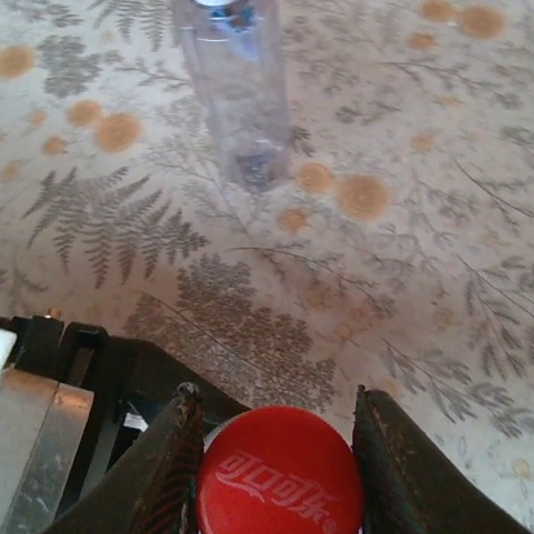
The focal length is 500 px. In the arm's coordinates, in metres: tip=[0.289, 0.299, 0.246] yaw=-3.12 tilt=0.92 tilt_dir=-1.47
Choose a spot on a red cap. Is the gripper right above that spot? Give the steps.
Red cap: pixel (280, 484)
Where the gripper would land: (276, 419)
Error right in the image ≈ 0.002 m
Error up in the image ≈ -0.011 m
Image right, in the arm's axes = (cos(yaw), sin(yaw)) = (cos(-3.12), sin(-3.12)) = (-1.000, -0.022)
Image up, in the arm's axes = (-sin(yaw), cos(yaw)) = (0.022, -1.000)
Move = error right × image right + error up × image up = 0.002 × (-1.000, -0.022) + (-0.011) × (0.022, -1.000) = (-0.002, 0.011) m
Target = tip + move = (0.289, 0.299) + (-0.002, 0.011) = (0.287, 0.310) m
Distance to move = √((-0.002)² + 0.011²) = 0.011 m
Lined up (within 0.02 m)? 0.011 < 0.02, so yes
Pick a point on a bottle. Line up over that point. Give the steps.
Bottle: pixel (226, 10)
Where the gripper would land: (276, 419)
Error right in the image ≈ -0.030 m
Error up in the image ≈ 0.205 m
Image right, in the arm's axes = (cos(yaw), sin(yaw)) = (cos(-3.12), sin(-3.12)) = (-1.000, -0.022)
Image up, in the arm's axes = (-sin(yaw), cos(yaw)) = (0.022, -1.000)
Move = error right × image right + error up × image up = -0.030 × (-1.000, -0.022) + 0.205 × (0.022, -1.000) = (0.035, -0.204) m
Target = tip + move = (0.289, 0.299) + (0.035, -0.204) = (0.324, 0.095) m
Distance to move = √(0.035² + (-0.204)²) = 0.207 m
Lined up to begin with (within 0.02 m)? 0.207 ≥ 0.02, so no
